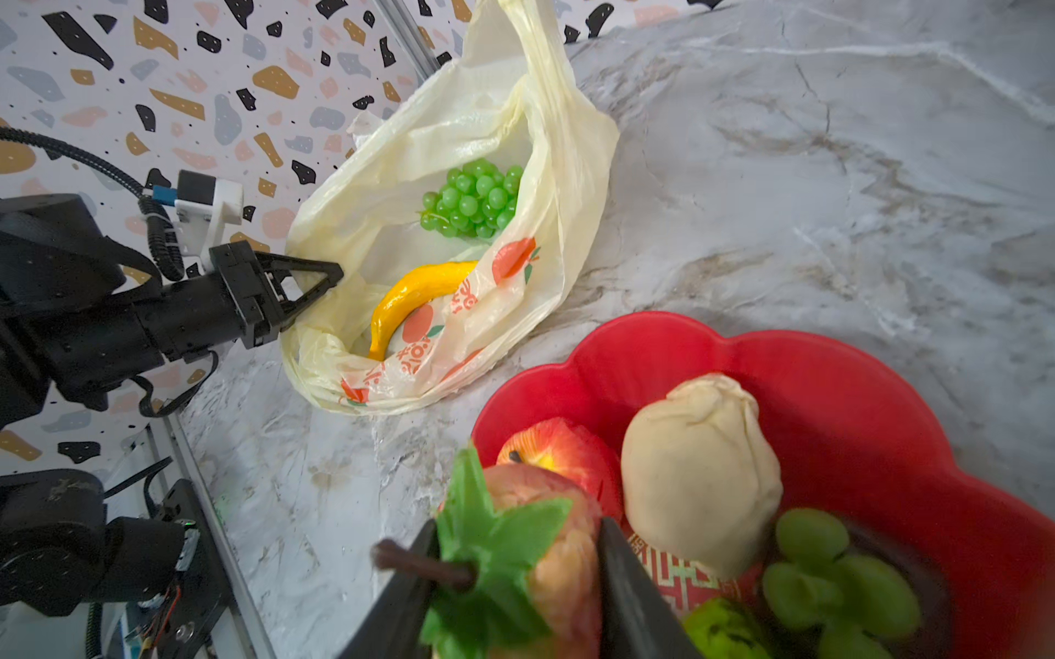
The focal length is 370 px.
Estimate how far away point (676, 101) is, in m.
0.37
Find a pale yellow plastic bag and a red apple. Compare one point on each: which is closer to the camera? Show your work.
Pale yellow plastic bag: pixel (456, 126), depth ≈ 32.7 cm
Red apple: pixel (560, 451), depth ≈ 17.9 cm
Compare the depths: 17.9 < 32.7
Closer to the camera: red apple
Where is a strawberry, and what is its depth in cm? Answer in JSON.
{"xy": [565, 559], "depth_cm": 7.5}
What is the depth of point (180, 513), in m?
0.41
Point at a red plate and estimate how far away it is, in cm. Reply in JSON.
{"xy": [800, 388], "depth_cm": 17.9}
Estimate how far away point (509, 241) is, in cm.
26.5
